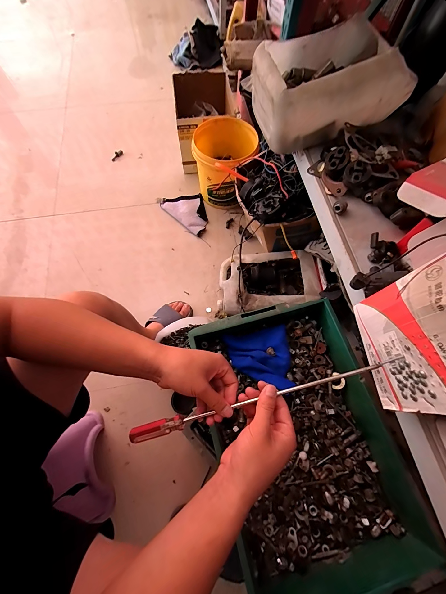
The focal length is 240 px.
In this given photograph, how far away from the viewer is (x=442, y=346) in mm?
272

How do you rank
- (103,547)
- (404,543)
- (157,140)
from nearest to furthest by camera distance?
(103,547)
(404,543)
(157,140)

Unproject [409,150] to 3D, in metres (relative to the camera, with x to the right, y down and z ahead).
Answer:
(0.448, -0.351, 0.577)

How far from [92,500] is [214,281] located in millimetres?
755

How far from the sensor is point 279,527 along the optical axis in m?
0.537

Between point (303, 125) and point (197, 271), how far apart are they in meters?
0.598

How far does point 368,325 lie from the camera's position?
402mm

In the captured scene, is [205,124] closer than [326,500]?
No

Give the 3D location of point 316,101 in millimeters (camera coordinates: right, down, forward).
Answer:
(199, -416, 511)

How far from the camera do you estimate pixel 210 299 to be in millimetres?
937

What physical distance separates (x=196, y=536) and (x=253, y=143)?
3.868ft

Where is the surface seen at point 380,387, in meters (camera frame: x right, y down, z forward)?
(0.256, 0.147, 0.390)

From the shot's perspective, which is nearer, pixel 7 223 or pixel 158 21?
pixel 7 223

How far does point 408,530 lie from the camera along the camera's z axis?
505mm

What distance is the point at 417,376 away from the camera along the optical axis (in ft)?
1.030

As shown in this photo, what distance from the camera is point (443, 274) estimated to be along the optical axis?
0.273 meters

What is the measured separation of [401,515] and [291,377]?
1.169 ft

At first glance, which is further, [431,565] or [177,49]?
[177,49]

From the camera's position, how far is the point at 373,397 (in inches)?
32.78

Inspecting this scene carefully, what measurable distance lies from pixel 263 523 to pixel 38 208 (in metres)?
1.387

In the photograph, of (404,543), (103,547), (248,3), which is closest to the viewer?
(103,547)

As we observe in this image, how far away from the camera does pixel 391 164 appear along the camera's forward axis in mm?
542

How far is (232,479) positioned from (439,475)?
0.330 metres
